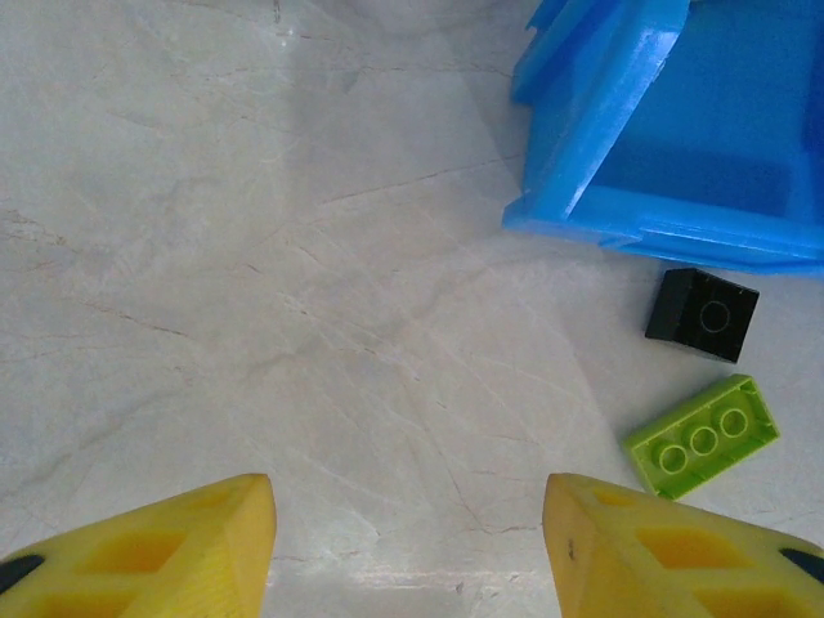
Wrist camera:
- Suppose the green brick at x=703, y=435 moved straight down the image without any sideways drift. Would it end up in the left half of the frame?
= no
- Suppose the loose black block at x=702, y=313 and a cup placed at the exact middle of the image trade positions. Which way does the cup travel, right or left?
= right
